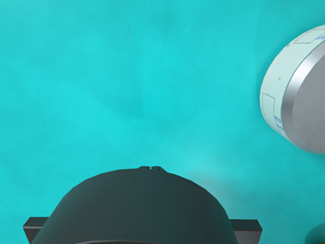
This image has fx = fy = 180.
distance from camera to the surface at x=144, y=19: 12 centimeters.
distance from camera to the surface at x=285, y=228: 21 centimeters.
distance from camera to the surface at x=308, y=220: 20 centimeters.
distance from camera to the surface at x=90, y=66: 13 centimeters.
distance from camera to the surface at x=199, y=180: 17 centimeters.
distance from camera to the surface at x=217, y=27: 12 centimeters.
